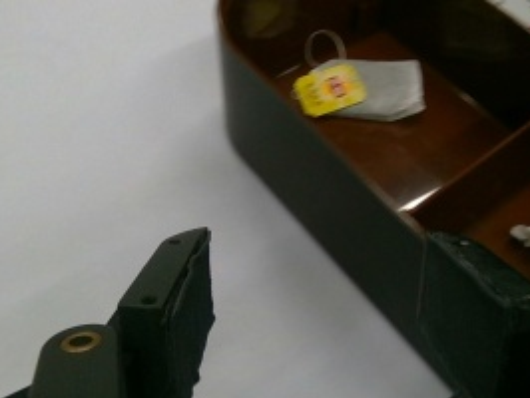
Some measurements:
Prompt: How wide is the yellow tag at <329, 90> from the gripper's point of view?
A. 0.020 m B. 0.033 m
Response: B

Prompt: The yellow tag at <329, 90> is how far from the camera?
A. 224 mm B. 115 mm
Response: A

